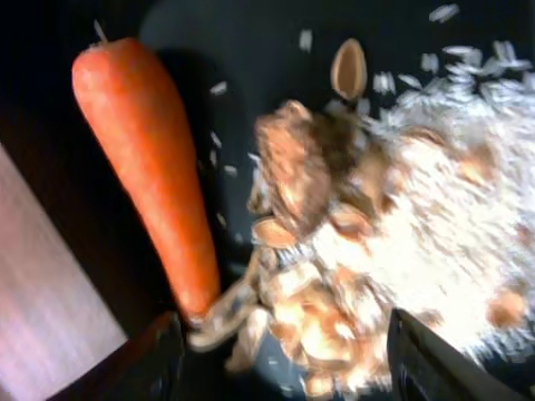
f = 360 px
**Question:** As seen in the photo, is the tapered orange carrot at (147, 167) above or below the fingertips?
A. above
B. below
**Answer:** A

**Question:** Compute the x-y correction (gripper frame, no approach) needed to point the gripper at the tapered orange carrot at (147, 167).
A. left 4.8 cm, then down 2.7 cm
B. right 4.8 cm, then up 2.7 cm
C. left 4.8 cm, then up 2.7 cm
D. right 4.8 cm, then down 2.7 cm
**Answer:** C

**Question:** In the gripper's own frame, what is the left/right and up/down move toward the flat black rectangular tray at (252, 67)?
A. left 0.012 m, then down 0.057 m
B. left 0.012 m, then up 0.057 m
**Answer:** B

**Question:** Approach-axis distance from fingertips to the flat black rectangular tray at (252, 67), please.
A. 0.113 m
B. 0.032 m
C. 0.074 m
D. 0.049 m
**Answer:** C

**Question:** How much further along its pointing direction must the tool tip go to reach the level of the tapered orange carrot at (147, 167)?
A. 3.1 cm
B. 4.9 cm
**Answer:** B

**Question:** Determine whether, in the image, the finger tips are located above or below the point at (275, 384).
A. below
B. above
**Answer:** B

